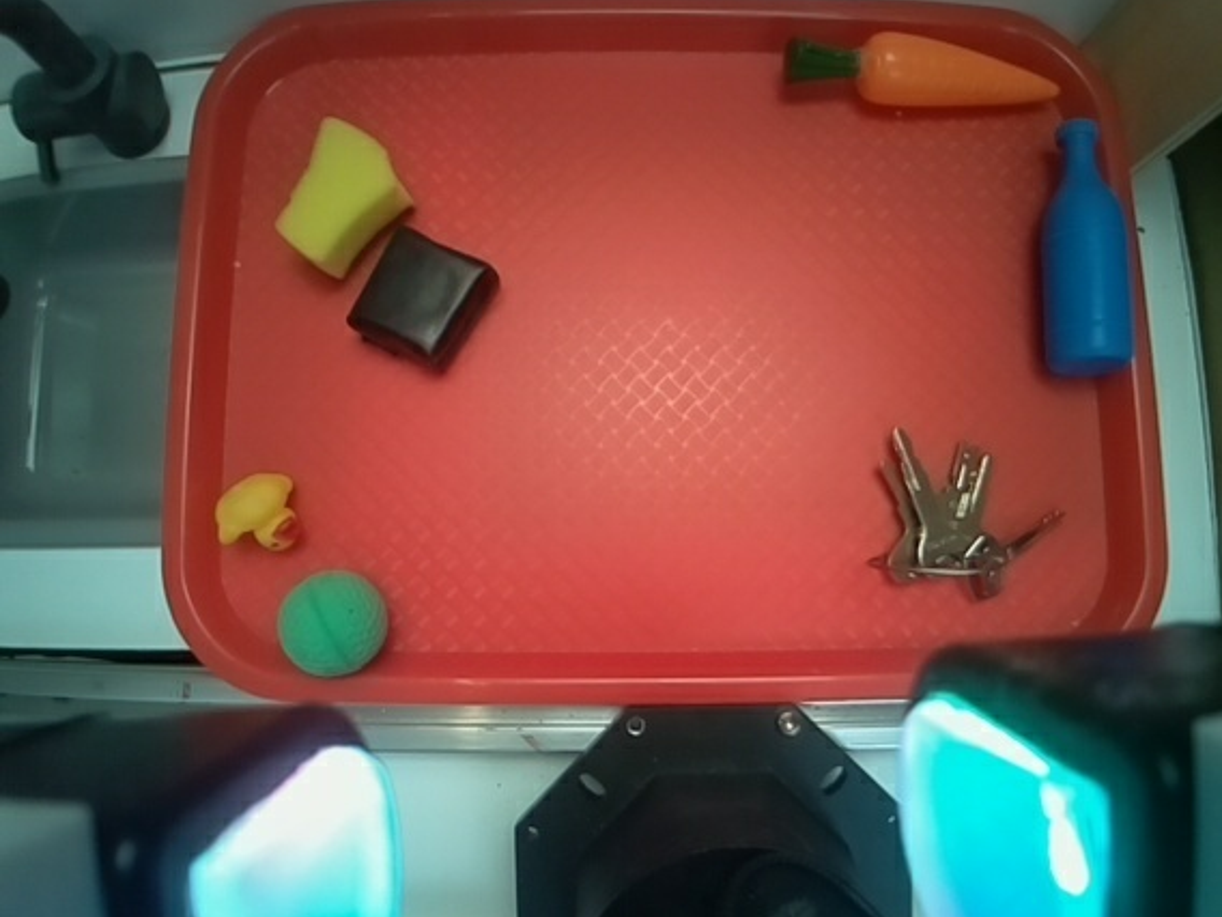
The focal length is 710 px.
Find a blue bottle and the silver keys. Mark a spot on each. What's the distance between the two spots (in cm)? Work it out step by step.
Blue bottle: at (1087, 252), depth ~ 27.8 cm
Silver keys: at (947, 519), depth ~ 29.2 cm
Difference in the image plane ~ 12.2 cm
Depth difference = 29.2 - 27.8 = 1.4 cm
Straight-line distance = sqrt(difference in the image plane**2 + depth difference**2) = sqrt(12.2**2 + 1.4**2) = 12.3 cm
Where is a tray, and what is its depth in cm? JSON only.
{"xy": [648, 362], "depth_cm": 29.8}
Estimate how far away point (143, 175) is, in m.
0.304
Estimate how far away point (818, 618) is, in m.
0.292
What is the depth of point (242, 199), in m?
0.301
